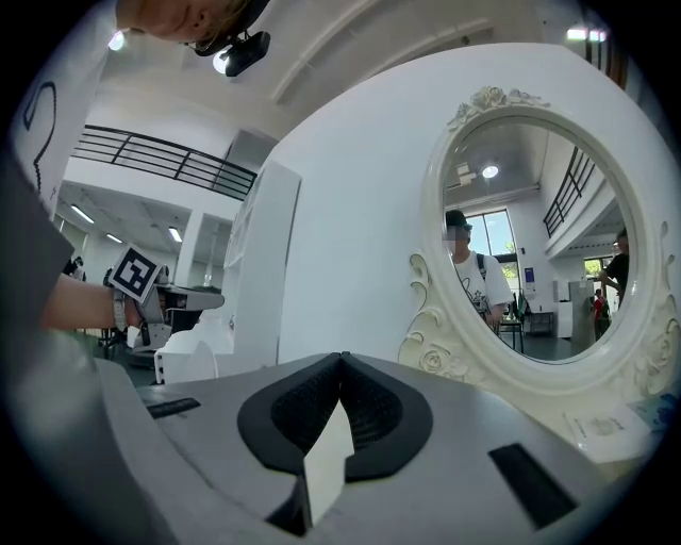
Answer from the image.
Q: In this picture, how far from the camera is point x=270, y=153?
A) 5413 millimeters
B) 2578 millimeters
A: B
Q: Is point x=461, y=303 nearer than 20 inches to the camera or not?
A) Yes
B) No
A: A
